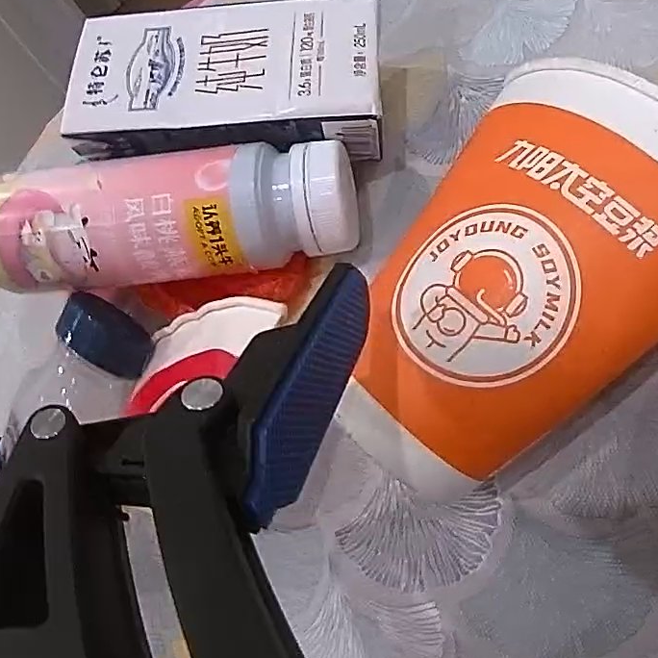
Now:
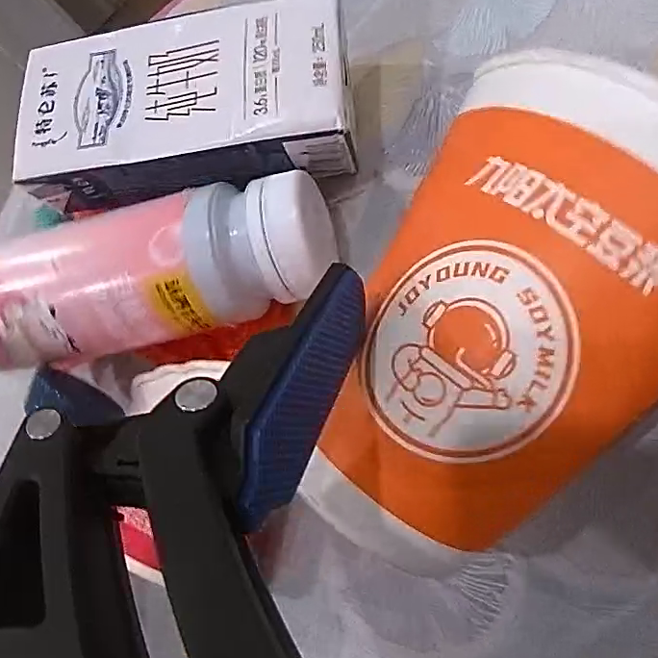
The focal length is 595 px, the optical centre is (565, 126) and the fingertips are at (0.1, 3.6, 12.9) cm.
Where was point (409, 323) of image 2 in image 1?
[438, 267]
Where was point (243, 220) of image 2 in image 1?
[286, 175]
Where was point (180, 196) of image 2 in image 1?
[227, 148]
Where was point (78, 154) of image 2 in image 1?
[128, 115]
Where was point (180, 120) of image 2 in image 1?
[228, 94]
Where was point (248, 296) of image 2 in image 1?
[282, 247]
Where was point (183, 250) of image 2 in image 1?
[228, 186]
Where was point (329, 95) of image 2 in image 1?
[367, 85]
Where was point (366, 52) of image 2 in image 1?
[395, 56]
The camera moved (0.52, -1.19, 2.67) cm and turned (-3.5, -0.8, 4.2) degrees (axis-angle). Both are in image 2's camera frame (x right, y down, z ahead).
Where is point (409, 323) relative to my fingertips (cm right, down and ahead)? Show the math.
Same point in image 1: (438, 267)
Lens distortion: noticeable, but triangulation still works here
With the camera's turn undone = (438, 267) rotated by (3.5, 0.8, -4.2) degrees = (457, 237)
Disparity in y = 237 − 323 = -86 px
Pixels from centre = 237 − 126 = 111 px
Depth = (focal length × move down − pixels from centre × move ahead) / disparity = (595 × (-1.19) − 111 × 2.67) / (-86) = (-708.05 − 296.37) / (-86) = -1004.42 / (-86) = 11.7 cm
Right of the camera ≈ -3.2 cm
Down from the camera ≈ 4.1 cm
From the fingertips = (right, down, depth) − fingertips = (-3.2, 4.1, 11.7) − (0.1, 3.6, 12.9) = (-3.3, 0.5, -1.2) cm
Between the fingers? maybe
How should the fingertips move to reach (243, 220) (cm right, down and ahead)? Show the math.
Same point in image 1: (286, 175)
Lens distortion: too large to triangulate
Estimated depth ≈ 14.7 cm
Right of the camera ≈ -9.0 cm
Down from the camera ≈ 2.6 cm
From the fingertips = (right, down, depth) − fingertips = (-9.0, 2.6, 14.7) − (0.1, 3.6, 12.9) = (-9.1, -1.0, 1.8) cm
Between the fingers? no
